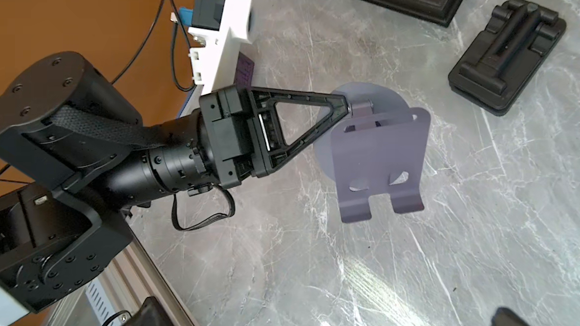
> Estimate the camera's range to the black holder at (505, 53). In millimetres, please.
349 mm
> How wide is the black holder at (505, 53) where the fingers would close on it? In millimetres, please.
70 mm
